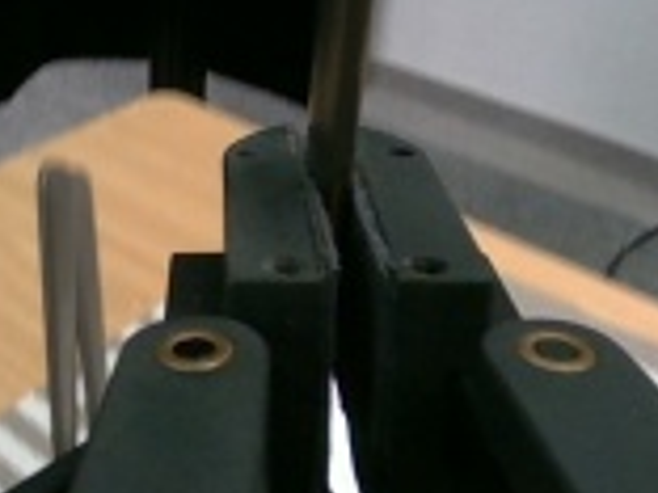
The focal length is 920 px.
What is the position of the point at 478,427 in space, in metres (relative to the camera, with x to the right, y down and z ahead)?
(0.012, 0.014, 0.077)

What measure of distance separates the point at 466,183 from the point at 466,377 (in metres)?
1.81

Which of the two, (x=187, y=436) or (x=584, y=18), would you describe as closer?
(x=187, y=436)

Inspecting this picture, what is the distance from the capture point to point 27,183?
1.898 ft

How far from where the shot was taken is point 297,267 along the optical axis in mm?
81

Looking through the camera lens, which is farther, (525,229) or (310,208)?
(525,229)

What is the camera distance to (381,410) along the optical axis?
8.2 cm

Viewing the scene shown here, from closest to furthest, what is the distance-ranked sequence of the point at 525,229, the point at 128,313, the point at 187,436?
the point at 187,436 → the point at 128,313 → the point at 525,229

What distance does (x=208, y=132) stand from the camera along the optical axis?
25.82 inches

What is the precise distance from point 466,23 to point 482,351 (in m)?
1.98

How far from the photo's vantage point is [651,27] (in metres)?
1.77

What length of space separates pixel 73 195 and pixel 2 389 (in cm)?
23.9

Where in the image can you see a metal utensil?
(352, 2)

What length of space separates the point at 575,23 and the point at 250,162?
1.87 metres

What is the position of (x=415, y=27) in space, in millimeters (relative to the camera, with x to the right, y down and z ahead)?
(192, -496, 2052)

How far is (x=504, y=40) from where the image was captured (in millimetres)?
1945

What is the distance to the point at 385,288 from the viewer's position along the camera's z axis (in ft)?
0.26

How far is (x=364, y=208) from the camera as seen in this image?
0.09 metres
